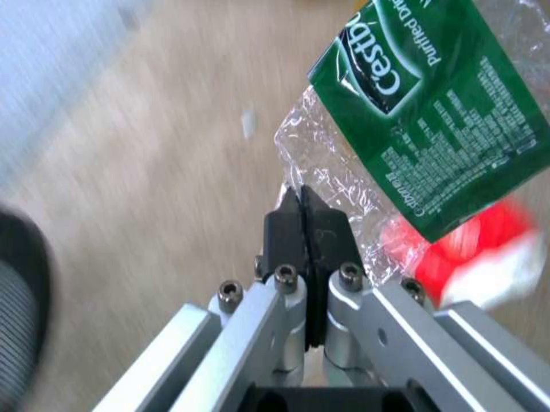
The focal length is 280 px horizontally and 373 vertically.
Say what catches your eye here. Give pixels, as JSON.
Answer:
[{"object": "green-labelled clear wrapper", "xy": [436, 115]}]

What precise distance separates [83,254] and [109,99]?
0.843 ft

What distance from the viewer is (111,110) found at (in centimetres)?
52.8

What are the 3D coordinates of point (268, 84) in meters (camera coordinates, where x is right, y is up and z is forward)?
(-0.013, 0.163, 0.497)

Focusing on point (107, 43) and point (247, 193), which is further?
point (107, 43)

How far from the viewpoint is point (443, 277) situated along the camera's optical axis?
0.924 feet

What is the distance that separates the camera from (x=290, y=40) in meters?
0.54

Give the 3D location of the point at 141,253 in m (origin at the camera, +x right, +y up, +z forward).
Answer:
(-0.192, -0.051, 0.394)

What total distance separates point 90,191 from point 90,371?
220 millimetres

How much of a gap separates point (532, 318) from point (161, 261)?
44.6 centimetres

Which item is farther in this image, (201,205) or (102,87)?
(102,87)

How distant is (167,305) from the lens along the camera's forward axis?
35.8 centimetres

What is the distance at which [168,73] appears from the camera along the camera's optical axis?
550 millimetres

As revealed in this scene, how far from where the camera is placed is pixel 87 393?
32.6 centimetres

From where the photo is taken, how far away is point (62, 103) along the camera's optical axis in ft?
1.84

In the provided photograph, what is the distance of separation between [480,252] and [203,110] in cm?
43.3

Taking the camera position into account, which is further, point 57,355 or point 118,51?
point 118,51

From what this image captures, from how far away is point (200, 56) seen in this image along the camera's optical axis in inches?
21.97
